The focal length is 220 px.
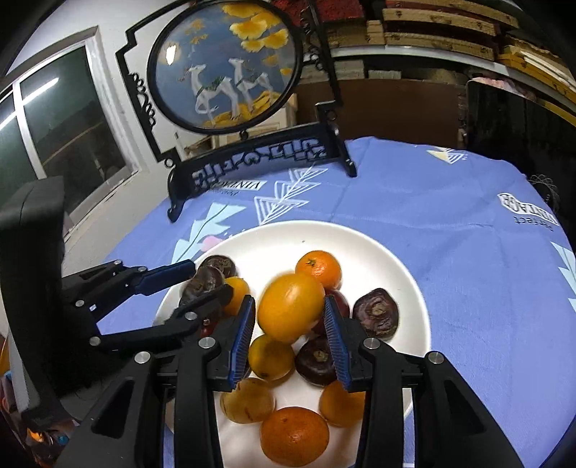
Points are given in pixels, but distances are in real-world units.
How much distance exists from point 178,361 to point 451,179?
0.44 meters

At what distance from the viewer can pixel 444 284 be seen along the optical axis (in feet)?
0.61

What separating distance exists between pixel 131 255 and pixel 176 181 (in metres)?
0.18

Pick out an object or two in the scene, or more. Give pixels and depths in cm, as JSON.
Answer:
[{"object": "yellow-orange fruit", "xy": [291, 311], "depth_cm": 10.2}]

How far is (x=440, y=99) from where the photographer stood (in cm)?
64.1

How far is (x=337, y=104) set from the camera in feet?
1.17

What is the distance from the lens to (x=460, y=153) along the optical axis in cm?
37.1

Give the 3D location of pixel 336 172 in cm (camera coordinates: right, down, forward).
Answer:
(9.1, -14.1, 40.8)

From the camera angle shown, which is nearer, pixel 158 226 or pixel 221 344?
pixel 221 344

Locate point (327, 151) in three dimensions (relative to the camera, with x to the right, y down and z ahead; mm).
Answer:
(80, -196, 432)

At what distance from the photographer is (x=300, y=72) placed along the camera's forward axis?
30.9 centimetres

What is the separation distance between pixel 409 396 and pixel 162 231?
1.534 feet

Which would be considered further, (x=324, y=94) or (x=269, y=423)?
(x=324, y=94)

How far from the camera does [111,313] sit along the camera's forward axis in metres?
0.26

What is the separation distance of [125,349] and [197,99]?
424mm

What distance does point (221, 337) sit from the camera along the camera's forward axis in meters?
0.08

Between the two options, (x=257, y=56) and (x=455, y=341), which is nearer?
(x=455, y=341)

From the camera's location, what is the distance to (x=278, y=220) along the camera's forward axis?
1.079 feet
